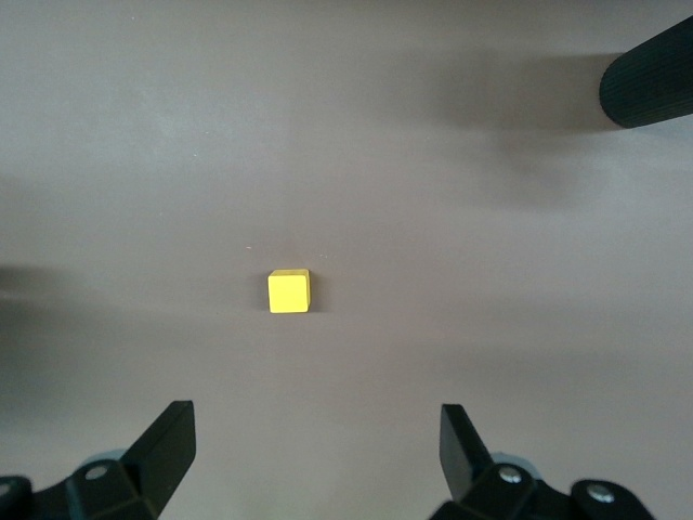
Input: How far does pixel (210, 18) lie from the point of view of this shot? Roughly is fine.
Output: 543 millimeters.
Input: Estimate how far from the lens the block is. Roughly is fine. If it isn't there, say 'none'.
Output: 538 millimeters.
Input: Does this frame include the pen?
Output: No.
